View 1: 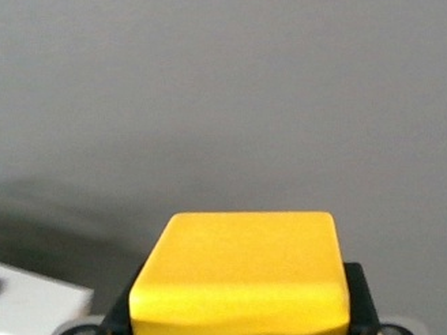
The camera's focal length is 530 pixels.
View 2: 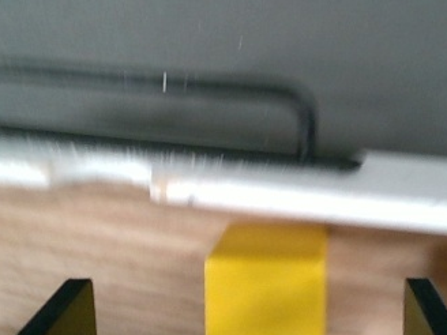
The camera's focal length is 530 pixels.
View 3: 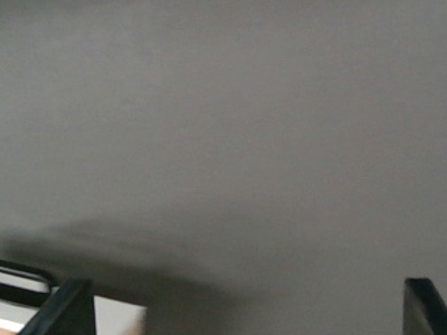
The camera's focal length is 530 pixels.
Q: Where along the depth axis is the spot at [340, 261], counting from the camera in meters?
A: 0.639 metres.
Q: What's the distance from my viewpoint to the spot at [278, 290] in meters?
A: 0.668 metres.
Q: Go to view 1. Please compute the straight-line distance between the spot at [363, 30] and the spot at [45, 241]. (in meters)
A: 0.415 metres.
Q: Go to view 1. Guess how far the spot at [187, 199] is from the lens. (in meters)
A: 0.567 metres.
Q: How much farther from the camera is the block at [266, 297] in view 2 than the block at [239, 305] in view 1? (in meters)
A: 0.093 metres.
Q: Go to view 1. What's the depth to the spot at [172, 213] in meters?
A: 0.576 metres.
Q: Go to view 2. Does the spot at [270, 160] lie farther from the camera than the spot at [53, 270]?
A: No.
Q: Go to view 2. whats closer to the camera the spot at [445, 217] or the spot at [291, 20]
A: The spot at [445, 217].
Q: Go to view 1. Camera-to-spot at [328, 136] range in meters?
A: 0.514 metres.
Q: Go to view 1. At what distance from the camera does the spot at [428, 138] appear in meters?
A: 0.495 metres.
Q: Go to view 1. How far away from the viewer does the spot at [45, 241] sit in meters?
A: 0.620 metres.
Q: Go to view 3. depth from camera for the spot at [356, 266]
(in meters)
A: 0.635 metres.
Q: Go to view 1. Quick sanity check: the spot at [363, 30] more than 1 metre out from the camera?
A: No.
